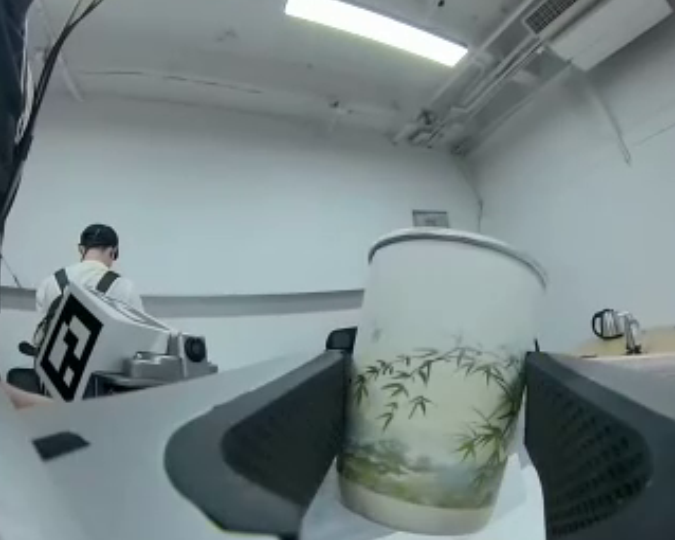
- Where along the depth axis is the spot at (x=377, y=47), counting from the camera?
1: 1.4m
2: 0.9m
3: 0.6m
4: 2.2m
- 4
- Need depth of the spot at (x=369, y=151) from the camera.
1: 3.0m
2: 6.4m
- 1
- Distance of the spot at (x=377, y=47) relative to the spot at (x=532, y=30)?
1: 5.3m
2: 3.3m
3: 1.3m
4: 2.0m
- 3
